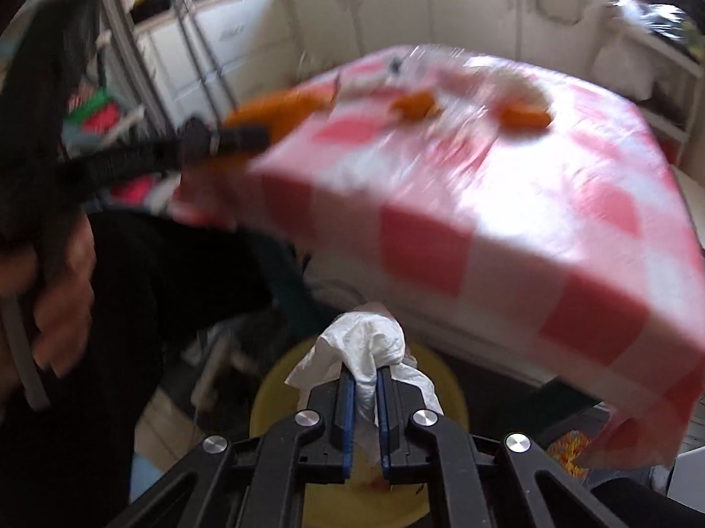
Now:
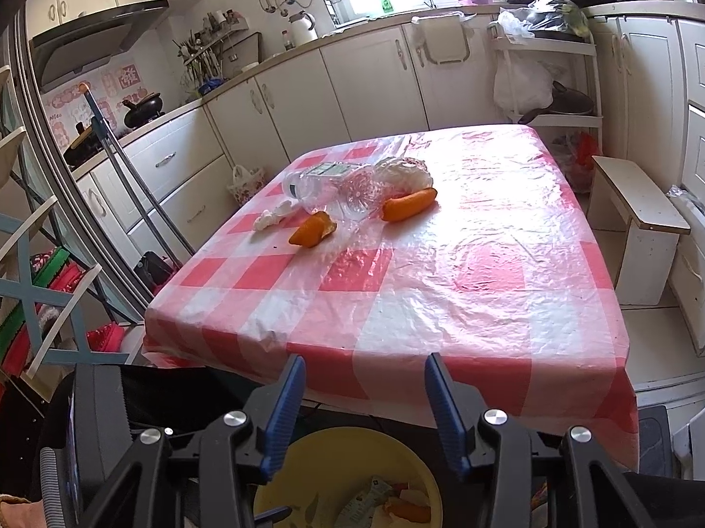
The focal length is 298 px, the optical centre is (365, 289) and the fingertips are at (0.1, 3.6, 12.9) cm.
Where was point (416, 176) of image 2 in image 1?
[537, 95]
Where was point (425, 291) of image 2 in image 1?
[546, 200]
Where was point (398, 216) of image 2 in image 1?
[515, 123]
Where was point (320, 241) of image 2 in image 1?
[425, 118]
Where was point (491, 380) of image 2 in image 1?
[607, 313]
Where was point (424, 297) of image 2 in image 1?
[546, 206]
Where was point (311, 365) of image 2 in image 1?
[409, 237]
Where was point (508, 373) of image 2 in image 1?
[625, 311]
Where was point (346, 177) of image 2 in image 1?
[459, 71]
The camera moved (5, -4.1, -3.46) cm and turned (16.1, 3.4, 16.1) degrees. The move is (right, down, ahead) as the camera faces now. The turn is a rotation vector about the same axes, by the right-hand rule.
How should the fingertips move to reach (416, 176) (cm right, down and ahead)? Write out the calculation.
Match in image 1: (537, 95)
Lens distortion: too large to triangulate
Depth ≈ 30.2 cm
Right of the camera ≈ 5.5 cm
Down from the camera ≈ -12.2 cm
From the fingertips = (right, down, depth) - fingertips = (5.5, -12.2, 30.2) - (0.1, 3.6, 12.9) = (5.4, -15.8, 17.3) cm
Would the fingertips close on that exact spot? no
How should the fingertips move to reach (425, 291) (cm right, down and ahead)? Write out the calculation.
Match in image 1: (546, 200)
Lens distortion: too large to triangulate
Depth ≈ 21.1 cm
Right of the camera = (x - centre x) × depth / focal length = (425 - 365) × 21.1 / 298 = 4.2 cm
Down from the camera = (y - centre y) × depth / focal length = (291 - 289) × 21.1 / 298 = 0.1 cm
From the fingertips = (right, down, depth) - fingertips = (4.2, 0.1, 21.1) - (0.1, 3.6, 12.9) = (4.1, -3.5, 8.2) cm
Would the fingertips close on that exact spot? no
